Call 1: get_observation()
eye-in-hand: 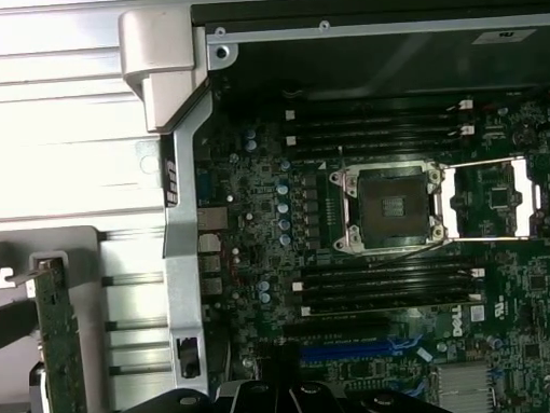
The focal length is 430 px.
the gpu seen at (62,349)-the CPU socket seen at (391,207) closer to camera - the gpu
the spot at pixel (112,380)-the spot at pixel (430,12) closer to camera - the spot at pixel (430,12)
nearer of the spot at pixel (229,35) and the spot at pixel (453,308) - the spot at pixel (229,35)
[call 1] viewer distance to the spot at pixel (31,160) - 36.0 centimetres
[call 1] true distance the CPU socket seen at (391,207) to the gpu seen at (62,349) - 28.0 centimetres
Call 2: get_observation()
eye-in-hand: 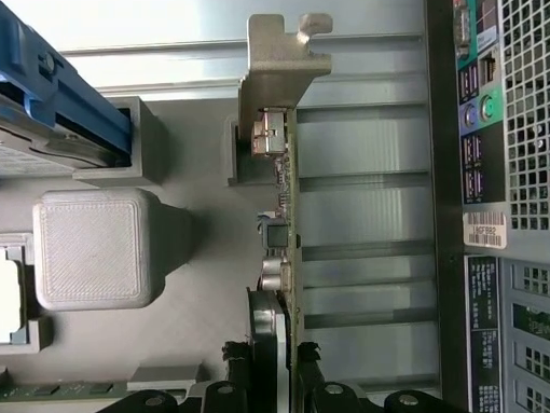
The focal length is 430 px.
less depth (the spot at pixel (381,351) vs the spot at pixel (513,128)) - the spot at pixel (513,128)
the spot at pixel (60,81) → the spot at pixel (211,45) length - 14.0 centimetres
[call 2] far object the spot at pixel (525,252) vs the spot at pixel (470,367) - the spot at pixel (470,367)
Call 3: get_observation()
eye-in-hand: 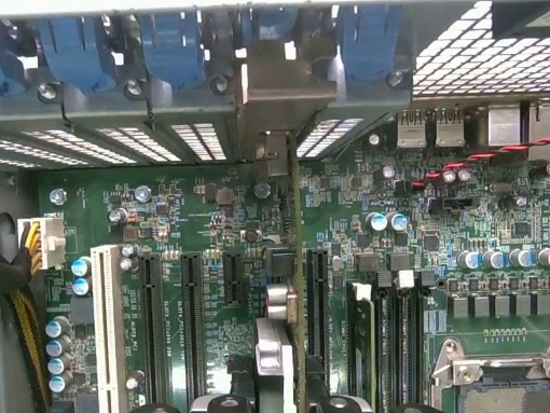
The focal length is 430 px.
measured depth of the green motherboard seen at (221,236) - 20.9 centimetres
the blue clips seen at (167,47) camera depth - 8.7 centimetres
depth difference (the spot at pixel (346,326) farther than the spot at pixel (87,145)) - 7.3 centimetres
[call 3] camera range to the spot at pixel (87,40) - 8.6 centimetres
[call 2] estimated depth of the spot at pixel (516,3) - 19.1 centimetres
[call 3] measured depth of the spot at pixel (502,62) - 14.4 centimetres
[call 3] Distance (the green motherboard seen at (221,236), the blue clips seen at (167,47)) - 13.1 centimetres
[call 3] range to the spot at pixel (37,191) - 20.3 centimetres
